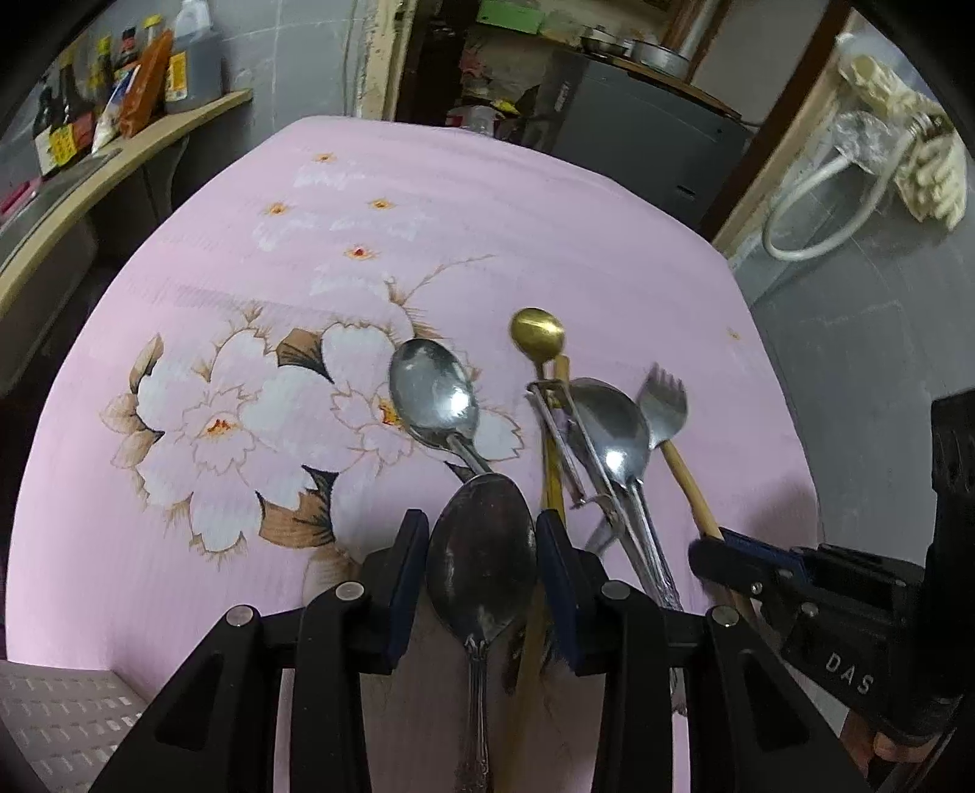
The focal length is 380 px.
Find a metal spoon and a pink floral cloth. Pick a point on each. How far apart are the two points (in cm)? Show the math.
Metal spoon: pixel (431, 392), depth ≈ 14.4 cm
Pink floral cloth: pixel (221, 444), depth ≈ 12.2 cm
Difference across the image ≈ 8.5 cm
Depth difference = 14.4 − 12.2 = 2.2 cm
Straight-line distance = √(difference across the image² + depth difference²) = √(8.5² + 2.2²) = 8.8 cm
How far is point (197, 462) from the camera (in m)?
0.116
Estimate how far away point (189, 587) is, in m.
0.095
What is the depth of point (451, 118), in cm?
104.0
